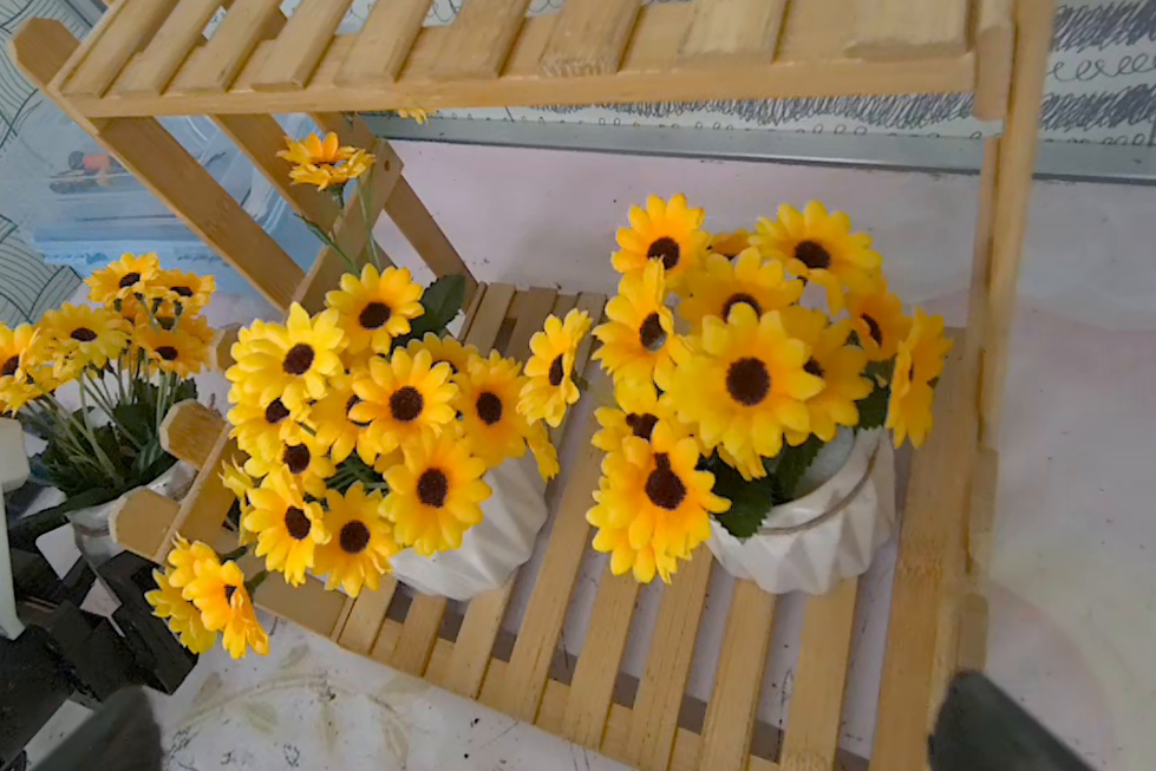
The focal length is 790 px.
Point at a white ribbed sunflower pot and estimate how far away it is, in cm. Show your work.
Location: (488, 557)
Edge pixels: (423, 593), (543, 486)
Span in the image = sqrt((543 - 423)**2 + (593 - 486)**2) = 161 px
True span ~ 7.3 cm
Distance from the camera = focal length * true span / span in the image = 790 * 7.3 / 161 = 35.8 cm
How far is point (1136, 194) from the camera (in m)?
0.396
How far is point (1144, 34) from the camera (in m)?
0.379
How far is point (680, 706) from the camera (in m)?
0.335
